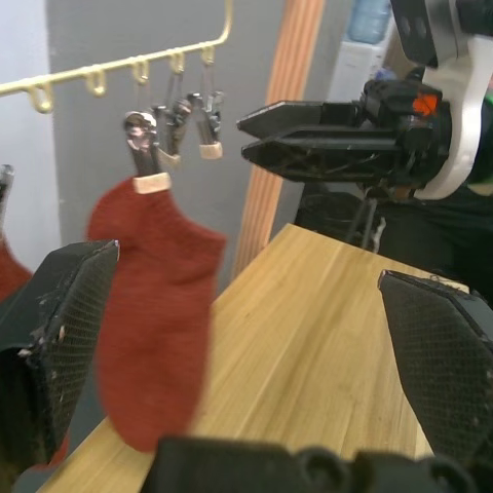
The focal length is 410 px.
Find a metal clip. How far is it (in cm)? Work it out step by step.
Location: (145, 153)
Edges: (128, 145), (157, 142)
Span in the image = √((157 - 128)² + (145 - 142)²) = 29 px
True span ≈ 1.6 cm
Distance = focal length × true span / span in the image = 410 × 1.6 / 29 = 22.6 cm
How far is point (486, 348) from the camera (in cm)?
6.8
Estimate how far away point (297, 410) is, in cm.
37.4
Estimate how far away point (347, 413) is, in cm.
37.1
